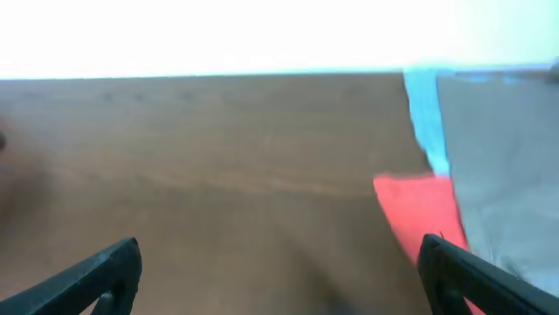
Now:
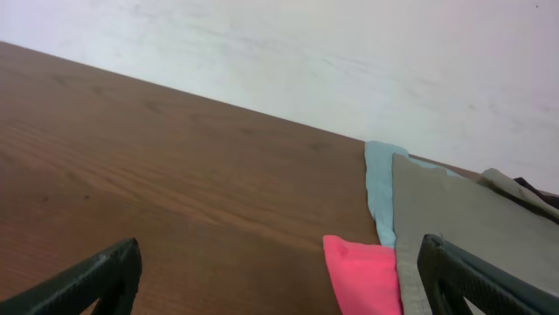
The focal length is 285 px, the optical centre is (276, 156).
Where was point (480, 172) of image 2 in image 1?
[549, 68]
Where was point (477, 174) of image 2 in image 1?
[544, 72]
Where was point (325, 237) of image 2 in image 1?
[375, 181]
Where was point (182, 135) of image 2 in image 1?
[219, 117]
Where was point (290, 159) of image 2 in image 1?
[326, 112]
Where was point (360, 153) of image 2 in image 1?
[399, 86]
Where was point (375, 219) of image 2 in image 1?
[425, 150]
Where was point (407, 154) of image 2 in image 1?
[453, 72]
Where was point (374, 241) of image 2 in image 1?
[427, 172]
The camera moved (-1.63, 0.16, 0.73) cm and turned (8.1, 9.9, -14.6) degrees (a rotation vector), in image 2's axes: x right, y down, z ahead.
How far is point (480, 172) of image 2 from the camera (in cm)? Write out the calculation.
In image 1: (549, 68)
Lens distortion: small
Corrected for the turn = (549, 68) rotated by (-8.1, -9.9, 14.6) degrees = (471, 174)
Shift in x = 471 - 480 = -9 px, too small to triangulate
Depth by eye ~ 60.2 cm
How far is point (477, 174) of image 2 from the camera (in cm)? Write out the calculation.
In image 1: (544, 72)
Lens distortion: small
Corrected for the turn = (544, 72) rotated by (-8.1, -9.9, 14.6) degrees = (467, 176)
Shift in x = 467 - 477 = -10 px
Pixels from centre = 467 - 276 = 191 px
Depth = (focal length * move right - pixels from centre * move ahead) / shift = (285 * (-1.63) - 191 * 0.73) / (-10) = (-464.55 - 139.43) / (-10) = -603.98 / (-10) = 60.4 cm
